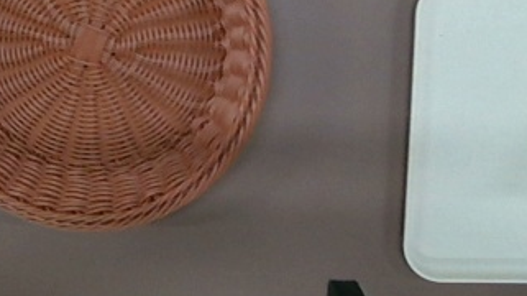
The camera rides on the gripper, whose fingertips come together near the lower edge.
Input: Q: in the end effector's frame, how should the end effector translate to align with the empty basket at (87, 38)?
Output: Left 7.3cm and up 2.7cm
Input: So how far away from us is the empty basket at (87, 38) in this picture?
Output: 53.4cm
